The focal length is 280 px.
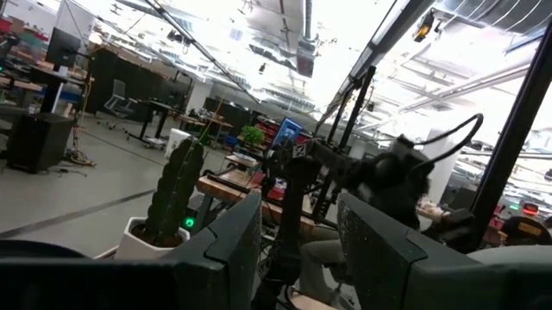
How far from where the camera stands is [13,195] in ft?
7.83

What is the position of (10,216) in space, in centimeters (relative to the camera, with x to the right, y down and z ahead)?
(-203.7, 45.1, 210.6)

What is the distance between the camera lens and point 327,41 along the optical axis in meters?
4.26

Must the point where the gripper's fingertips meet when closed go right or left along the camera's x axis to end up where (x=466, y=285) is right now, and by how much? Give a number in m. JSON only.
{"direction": "right", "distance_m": 0.020}

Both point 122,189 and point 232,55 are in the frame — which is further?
point 232,55

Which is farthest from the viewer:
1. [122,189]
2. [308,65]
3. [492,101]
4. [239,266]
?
[308,65]

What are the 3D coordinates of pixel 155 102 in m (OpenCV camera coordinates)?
(-2.451, -1.095, 5.568)

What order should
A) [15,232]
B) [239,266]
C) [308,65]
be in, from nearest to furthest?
[239,266]
[15,232]
[308,65]

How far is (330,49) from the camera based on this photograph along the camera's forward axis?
4465 millimetres

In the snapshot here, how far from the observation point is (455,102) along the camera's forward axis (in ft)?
14.99

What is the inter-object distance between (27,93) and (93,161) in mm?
1070

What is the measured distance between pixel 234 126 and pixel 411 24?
3984 mm

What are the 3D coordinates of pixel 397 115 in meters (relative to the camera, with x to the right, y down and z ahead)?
(2.286, -0.801, 5.336)

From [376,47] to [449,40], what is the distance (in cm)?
139.5

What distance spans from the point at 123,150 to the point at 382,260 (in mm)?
5539

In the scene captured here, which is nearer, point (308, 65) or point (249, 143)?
point (249, 143)

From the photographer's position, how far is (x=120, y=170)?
389.8 centimetres

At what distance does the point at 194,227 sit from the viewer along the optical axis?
194.1 cm

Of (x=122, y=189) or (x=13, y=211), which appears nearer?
(x=13, y=211)

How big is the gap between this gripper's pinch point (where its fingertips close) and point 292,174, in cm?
60.9

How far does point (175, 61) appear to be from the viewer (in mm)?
5562

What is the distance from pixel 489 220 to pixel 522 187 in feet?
17.71

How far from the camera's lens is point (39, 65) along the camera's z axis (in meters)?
3.44

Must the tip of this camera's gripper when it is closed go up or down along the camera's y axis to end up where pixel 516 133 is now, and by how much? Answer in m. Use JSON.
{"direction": "up", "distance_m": 0.070}

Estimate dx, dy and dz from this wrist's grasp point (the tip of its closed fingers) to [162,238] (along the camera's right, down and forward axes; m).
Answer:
(-0.241, 0.142, 0.445)

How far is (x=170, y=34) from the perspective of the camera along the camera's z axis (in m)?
5.45

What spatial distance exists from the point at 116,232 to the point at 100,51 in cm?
444.8
